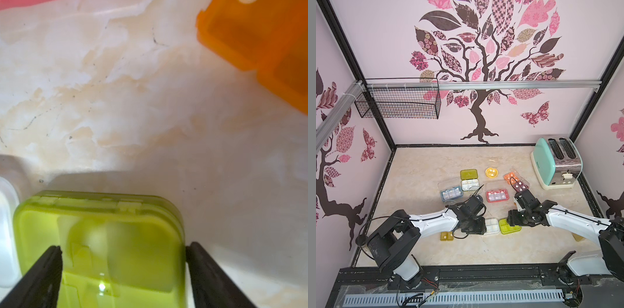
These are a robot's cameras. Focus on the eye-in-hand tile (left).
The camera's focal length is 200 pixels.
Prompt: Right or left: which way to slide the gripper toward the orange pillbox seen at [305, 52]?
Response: Right

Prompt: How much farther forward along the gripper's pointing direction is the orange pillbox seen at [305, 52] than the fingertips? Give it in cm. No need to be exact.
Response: 2 centimeters

